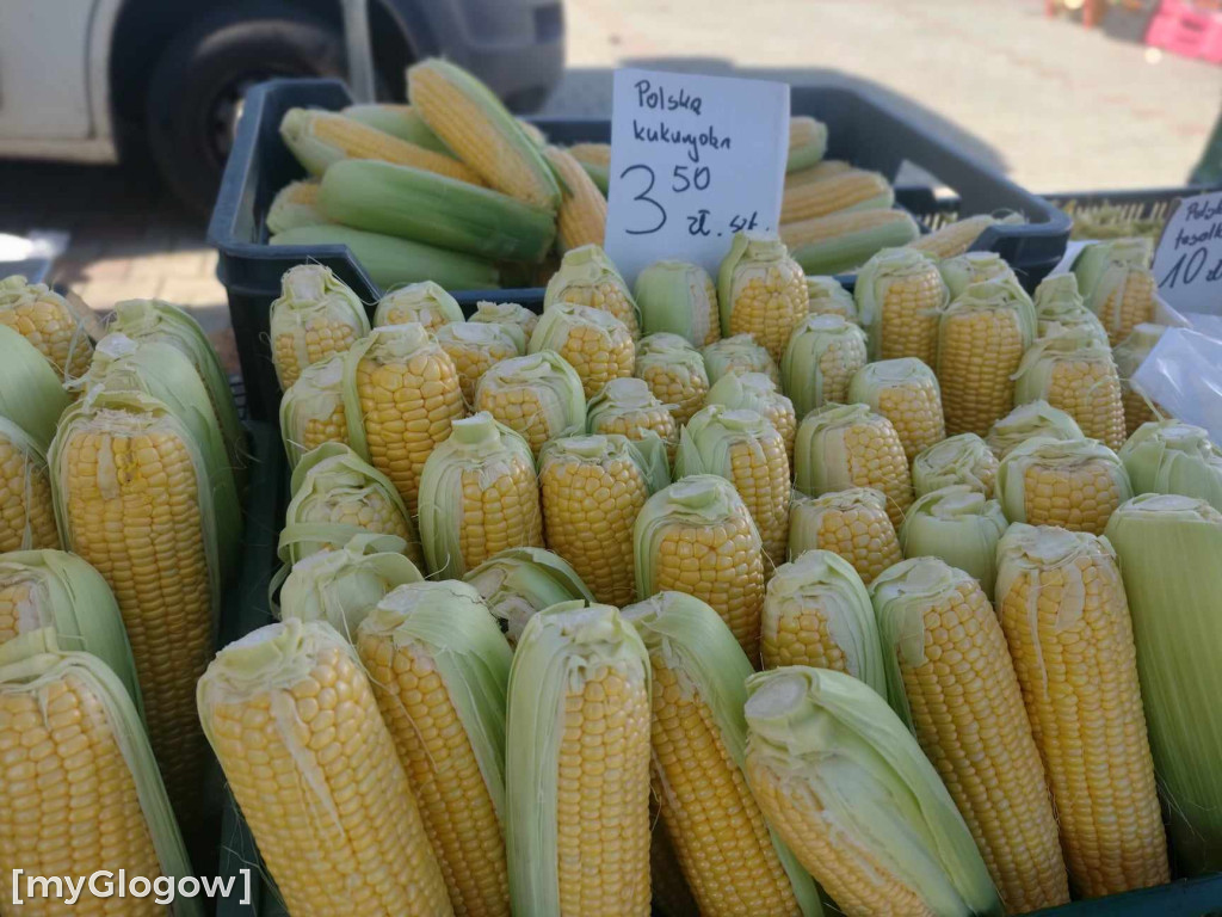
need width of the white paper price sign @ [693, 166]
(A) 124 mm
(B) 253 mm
A
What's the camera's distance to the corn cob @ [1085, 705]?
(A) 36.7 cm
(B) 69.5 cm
B
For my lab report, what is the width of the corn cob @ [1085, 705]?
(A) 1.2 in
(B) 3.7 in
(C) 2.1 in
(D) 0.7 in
C
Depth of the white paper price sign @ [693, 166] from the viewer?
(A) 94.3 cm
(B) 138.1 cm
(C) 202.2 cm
A
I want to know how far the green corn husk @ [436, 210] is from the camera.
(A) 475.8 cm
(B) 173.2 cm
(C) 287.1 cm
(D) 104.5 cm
D
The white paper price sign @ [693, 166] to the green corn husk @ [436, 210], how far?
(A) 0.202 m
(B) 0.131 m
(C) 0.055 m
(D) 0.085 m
A
